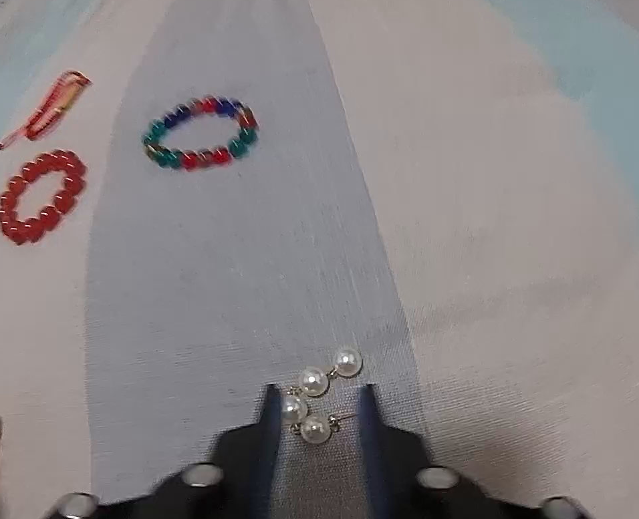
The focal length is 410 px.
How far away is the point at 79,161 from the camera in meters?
0.232

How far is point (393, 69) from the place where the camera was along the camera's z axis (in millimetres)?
242

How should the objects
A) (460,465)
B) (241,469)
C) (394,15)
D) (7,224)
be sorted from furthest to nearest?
(394,15)
(7,224)
(460,465)
(241,469)

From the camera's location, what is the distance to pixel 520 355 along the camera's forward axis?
0.152 metres

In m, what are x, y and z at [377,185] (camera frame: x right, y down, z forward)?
(0.028, -0.036, 0.198)

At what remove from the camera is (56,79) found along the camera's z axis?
312mm

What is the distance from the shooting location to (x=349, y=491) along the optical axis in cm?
13.6

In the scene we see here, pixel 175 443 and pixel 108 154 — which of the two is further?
pixel 108 154

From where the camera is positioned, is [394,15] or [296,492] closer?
[296,492]

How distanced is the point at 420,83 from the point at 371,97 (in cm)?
3.4

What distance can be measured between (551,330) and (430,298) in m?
0.056

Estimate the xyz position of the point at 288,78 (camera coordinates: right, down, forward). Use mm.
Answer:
(-20, -117, 247)

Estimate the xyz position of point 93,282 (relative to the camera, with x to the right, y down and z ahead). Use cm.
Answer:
(-11.7, 1.0, 19.1)

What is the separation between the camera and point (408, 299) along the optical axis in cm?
16.9

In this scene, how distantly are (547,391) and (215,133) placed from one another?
21.7 cm

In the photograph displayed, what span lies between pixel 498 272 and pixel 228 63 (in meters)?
0.225

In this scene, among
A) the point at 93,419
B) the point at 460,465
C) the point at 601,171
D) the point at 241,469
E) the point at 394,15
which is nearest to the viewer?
the point at 241,469

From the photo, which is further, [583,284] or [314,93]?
[314,93]

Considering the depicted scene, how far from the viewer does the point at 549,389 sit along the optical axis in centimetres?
14.4

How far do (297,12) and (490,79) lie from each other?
0.555 ft

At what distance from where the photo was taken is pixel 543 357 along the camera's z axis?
150 millimetres

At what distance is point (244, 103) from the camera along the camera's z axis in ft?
0.784

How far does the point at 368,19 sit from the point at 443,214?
0.626 feet
